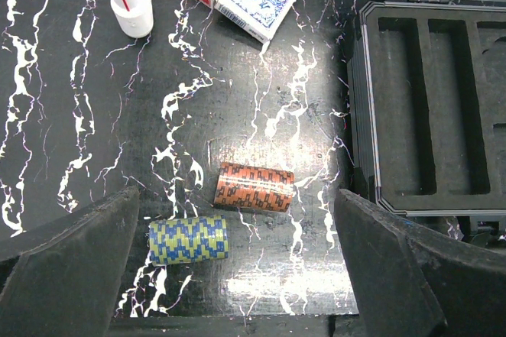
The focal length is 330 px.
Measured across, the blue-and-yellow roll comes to 3.7 centimeters.
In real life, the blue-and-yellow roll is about 6.6 centimeters long.
